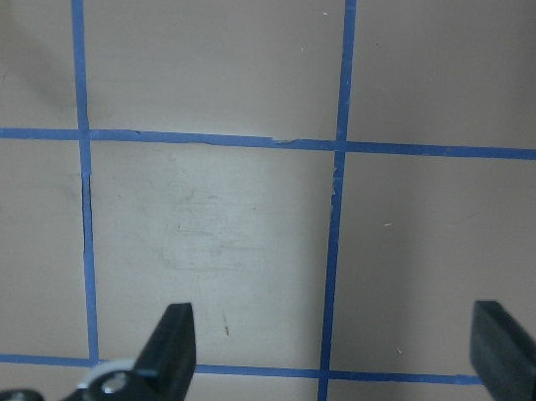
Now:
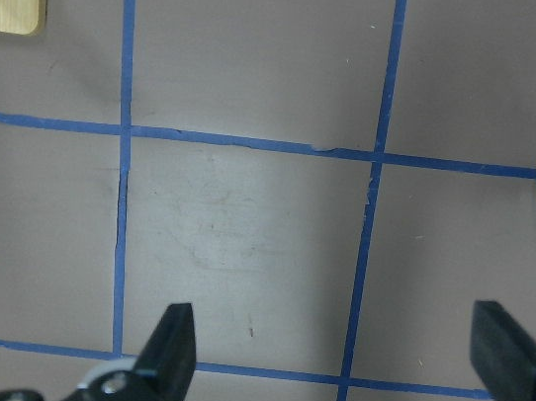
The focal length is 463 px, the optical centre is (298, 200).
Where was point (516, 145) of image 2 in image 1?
[480, 125]
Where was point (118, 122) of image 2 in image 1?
[75, 127]
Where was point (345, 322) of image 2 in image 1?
[320, 315]
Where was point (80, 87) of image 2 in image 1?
[35, 94]
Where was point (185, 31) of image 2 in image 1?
[135, 30]
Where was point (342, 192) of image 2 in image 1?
[307, 183]
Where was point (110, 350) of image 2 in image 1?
[87, 356]
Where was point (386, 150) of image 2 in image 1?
[348, 138]
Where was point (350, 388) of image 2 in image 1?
[331, 381]
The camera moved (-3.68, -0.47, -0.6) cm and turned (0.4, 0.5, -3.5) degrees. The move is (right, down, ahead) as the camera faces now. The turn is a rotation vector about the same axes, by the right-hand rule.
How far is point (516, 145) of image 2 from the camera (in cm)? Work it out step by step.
Match in image 1: (480, 125)
Lens distortion: small
Corrected for the turn = (480, 125) rotated by (-0.4, -0.5, 3.5) degrees = (479, 140)
Shift in x = 479 − 516 = -37 px
Pixels from centre = 479 − 298 = 181 px
Depth = (focal length × move right − pixels from centre × move ahead) ÷ shift = (463 × (-3.68) − 181 × (-0.6)) ÷ (-37) = (-1703.84 − (-108.6)) ÷ (-37) = -1595.24 ÷ (-37) = 43.1 cm
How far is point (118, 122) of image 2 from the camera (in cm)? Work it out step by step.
Match in image 1: (75, 127)
Lens distortion: small
Corrected for the turn = (75, 127) rotated by (-0.4, -0.5, 3.5) degrees = (75, 116)
Shift in x = 75 − 118 = -43 px
Pixels from centre = 75 − 298 = -223 px
Depth = (focal length × move right − pixels from centre × move ahead) ÷ shift = (463 × (-3.68) − (-223) × (-0.6)) ÷ (-43) = (-1703.84 − 133.8) ÷ (-43) = -1837.64 ÷ (-43) = 42.7 cm
